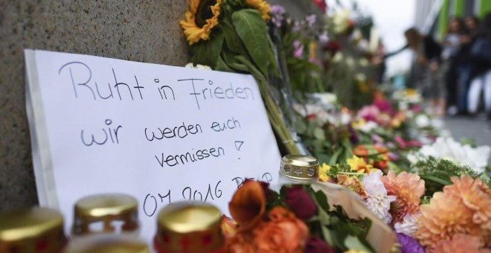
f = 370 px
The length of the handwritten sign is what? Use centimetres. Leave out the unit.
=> 31.8
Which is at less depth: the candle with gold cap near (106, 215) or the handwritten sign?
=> candle with gold cap
